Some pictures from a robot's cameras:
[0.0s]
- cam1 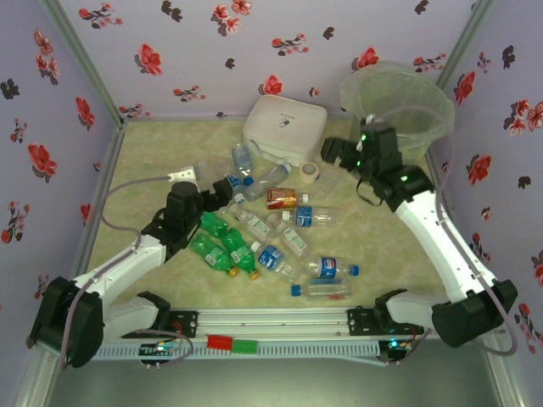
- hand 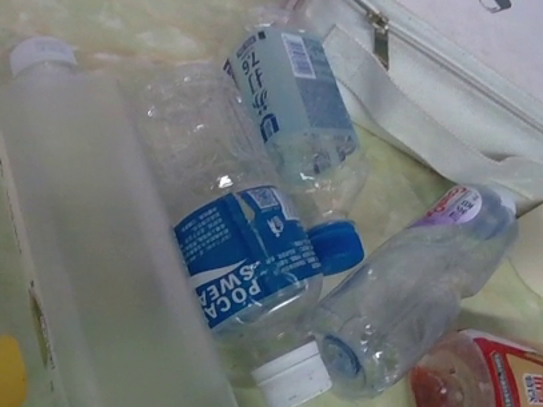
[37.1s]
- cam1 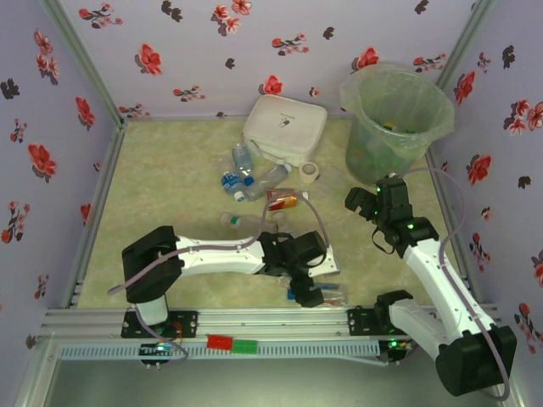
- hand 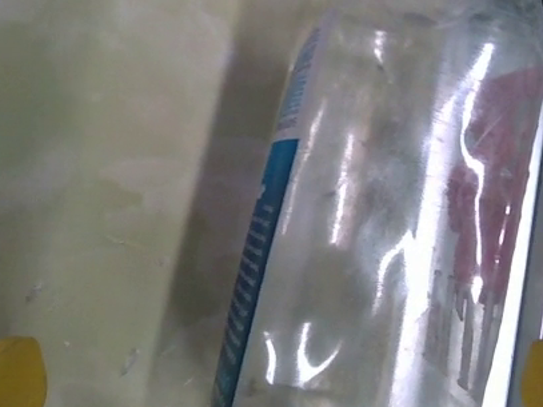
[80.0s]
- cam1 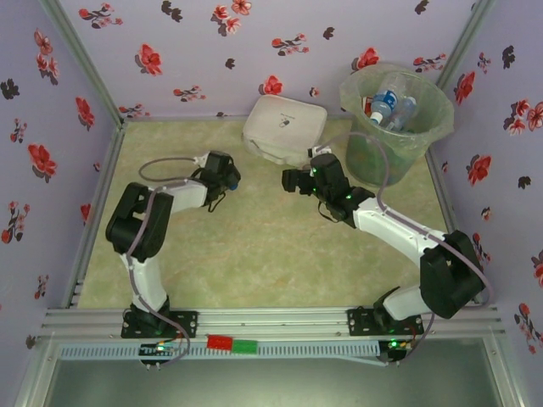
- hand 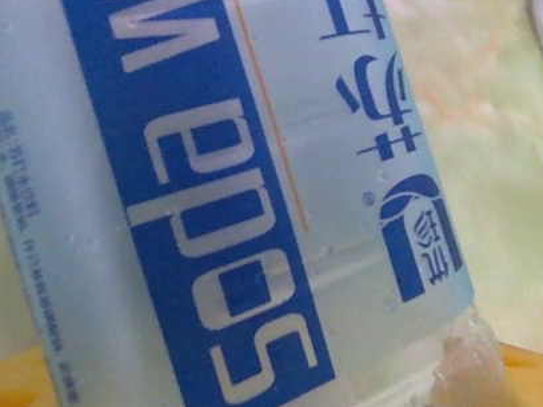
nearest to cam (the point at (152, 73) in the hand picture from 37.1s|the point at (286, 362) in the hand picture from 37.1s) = point at (286, 362) in the hand picture from 37.1s
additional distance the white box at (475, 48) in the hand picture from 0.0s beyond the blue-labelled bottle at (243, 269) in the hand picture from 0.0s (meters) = 0.10
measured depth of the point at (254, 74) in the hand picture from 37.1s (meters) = 0.15
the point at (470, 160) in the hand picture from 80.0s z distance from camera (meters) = 0.16
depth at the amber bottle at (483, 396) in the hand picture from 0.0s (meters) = 0.24
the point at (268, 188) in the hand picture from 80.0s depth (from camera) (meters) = 0.06
